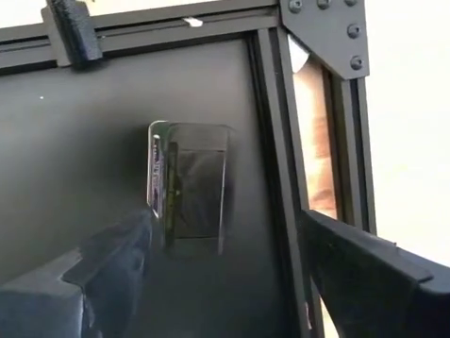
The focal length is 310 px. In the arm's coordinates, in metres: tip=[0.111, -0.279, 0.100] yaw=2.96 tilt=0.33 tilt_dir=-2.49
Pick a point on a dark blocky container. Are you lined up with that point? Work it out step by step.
Dark blocky container: at (189, 187)
Going straight down, the gripper lands at: (213, 210)
Error right in the image ≈ -0.011 m
Error up in the image ≈ 0.009 m
Image right, in the arm's axes = (cos(yaw), sin(yaw)) = (cos(2.96), sin(2.96)) = (-0.984, 0.181)
Image up, in the arm's axes = (-sin(yaw), cos(yaw)) = (-0.181, -0.984)
Move = error right * image right + error up * image up = -0.011 * (-0.984, 0.181) + 0.009 * (-0.181, -0.984) = (0.009, -0.011) m
New position = tip + move = (0.111, -0.279) + (0.009, -0.011) = (0.120, -0.290) m
Distance to move = sqrt(0.009^2 + (-0.011)^2) = 0.014 m
Lined up (within 0.02 m)? 0.014 < 0.02, so yes
